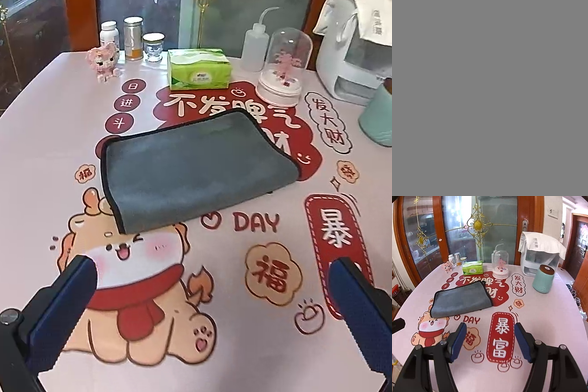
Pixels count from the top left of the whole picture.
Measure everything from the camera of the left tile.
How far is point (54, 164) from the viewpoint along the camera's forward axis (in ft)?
1.418

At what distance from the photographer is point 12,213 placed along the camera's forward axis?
14.48 inches

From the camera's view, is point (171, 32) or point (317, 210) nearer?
point (317, 210)

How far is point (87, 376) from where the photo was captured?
252mm

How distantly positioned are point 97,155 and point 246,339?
365 millimetres

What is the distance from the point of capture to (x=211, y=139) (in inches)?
18.49

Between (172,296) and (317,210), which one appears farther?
(317,210)

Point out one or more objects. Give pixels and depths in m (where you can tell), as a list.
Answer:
- towel [193,168]: 0.426 m
- glass dome ornament [285,65]
- green tissue box [199,68]: 0.543 m

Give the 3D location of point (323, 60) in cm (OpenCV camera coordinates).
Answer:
(33.9, -35.8, 61.5)

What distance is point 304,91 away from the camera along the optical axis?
2.061 feet

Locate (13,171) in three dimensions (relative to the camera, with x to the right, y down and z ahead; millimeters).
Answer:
(-329, -38, 416)

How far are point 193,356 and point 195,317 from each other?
4.9 cm

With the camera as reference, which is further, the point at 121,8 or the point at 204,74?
the point at 121,8

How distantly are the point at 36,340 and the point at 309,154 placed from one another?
0.514 m

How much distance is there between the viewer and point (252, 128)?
0.487m

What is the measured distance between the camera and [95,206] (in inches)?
15.40

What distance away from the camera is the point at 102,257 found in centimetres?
34.5

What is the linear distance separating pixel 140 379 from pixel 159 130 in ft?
1.284
